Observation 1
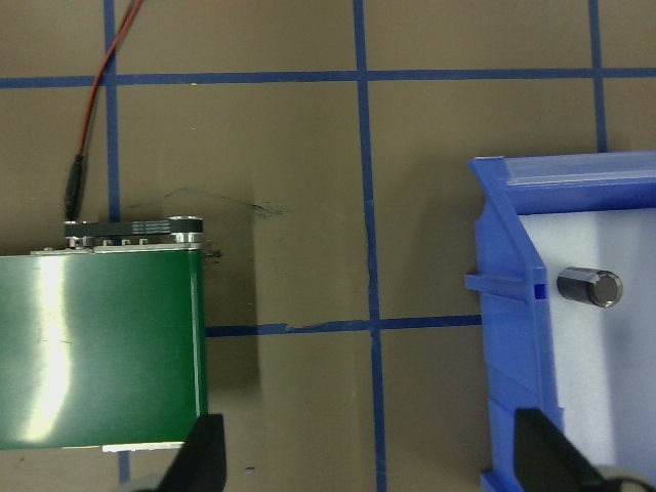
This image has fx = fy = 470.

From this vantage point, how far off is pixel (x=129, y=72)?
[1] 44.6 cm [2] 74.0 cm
1

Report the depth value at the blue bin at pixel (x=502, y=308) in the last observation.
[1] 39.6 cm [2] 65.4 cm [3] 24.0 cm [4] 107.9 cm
1

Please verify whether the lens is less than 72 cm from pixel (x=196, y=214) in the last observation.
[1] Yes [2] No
1

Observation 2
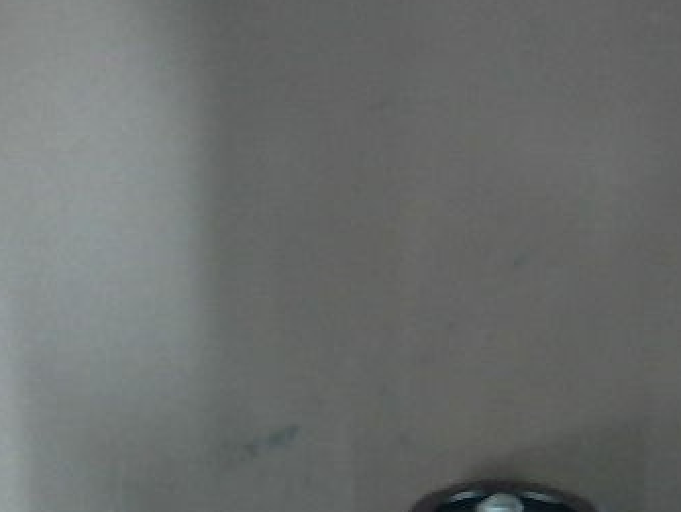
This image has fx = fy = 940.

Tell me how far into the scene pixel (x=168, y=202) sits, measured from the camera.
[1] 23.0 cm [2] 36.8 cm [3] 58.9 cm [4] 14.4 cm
4

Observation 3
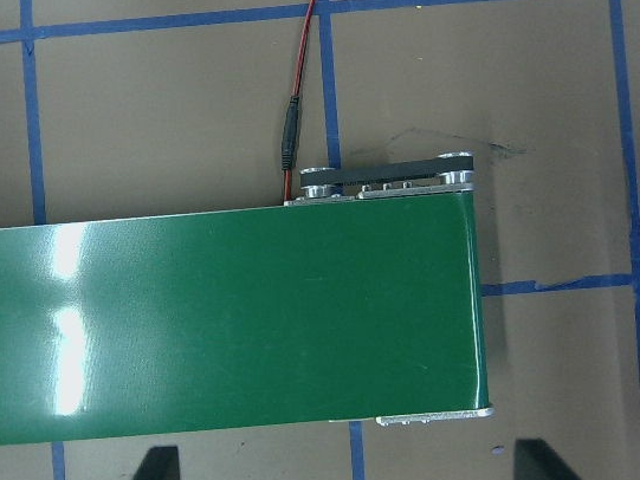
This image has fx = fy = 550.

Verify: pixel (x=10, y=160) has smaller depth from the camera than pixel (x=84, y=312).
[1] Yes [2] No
2

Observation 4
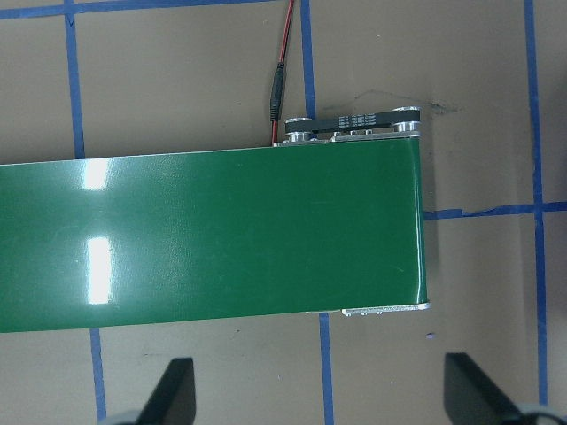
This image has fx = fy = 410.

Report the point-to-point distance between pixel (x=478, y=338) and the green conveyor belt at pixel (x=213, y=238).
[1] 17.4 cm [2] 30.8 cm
2

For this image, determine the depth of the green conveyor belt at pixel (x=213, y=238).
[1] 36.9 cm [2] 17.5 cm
1

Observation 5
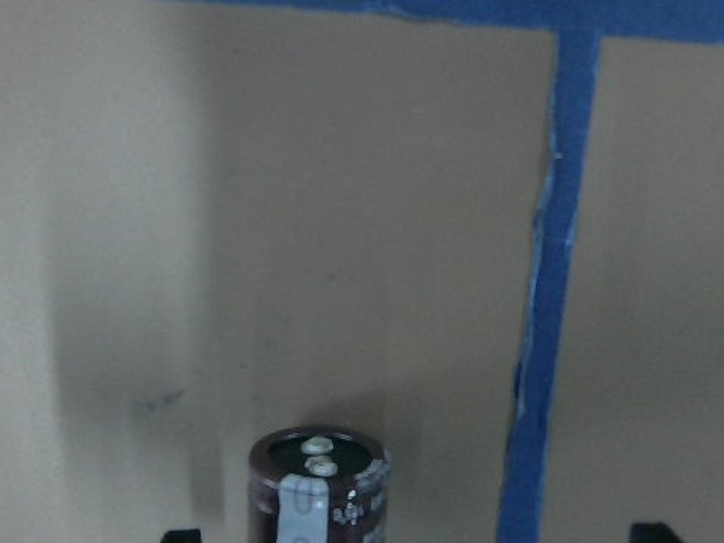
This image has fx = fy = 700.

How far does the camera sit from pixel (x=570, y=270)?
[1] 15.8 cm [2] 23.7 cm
1

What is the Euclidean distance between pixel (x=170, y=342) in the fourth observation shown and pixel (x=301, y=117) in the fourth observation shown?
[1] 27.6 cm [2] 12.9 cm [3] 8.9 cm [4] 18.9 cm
1

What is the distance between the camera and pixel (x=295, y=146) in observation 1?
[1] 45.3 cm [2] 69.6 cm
1

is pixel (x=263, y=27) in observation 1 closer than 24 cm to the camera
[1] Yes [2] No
2

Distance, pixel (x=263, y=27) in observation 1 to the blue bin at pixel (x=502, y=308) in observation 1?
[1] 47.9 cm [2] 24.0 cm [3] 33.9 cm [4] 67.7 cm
3

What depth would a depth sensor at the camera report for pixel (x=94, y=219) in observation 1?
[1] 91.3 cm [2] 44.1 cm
2

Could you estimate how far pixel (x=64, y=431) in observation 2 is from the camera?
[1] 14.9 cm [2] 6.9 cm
1

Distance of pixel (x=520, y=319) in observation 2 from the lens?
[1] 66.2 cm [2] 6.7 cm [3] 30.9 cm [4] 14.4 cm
4

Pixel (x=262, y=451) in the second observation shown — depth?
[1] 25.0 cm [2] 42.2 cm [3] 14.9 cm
3

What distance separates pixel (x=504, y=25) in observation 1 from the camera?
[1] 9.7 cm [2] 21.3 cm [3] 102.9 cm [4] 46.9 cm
4

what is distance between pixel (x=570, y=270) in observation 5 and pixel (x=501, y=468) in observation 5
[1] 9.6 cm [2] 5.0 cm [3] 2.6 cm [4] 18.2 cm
2

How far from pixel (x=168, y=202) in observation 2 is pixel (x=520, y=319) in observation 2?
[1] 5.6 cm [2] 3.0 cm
1

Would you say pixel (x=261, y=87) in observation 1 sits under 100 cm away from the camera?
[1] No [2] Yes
2

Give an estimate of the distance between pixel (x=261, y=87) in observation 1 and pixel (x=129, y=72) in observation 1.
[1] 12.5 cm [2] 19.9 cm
1

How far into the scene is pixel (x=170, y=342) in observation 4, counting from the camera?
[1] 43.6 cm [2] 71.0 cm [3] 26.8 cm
1

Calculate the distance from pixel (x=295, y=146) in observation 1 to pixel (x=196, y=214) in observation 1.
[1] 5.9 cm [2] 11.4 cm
2

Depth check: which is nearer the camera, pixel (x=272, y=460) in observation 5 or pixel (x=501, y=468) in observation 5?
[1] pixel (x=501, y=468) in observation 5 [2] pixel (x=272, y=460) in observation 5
2

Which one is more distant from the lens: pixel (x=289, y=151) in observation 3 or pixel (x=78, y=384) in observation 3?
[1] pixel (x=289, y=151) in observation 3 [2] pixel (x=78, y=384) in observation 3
1

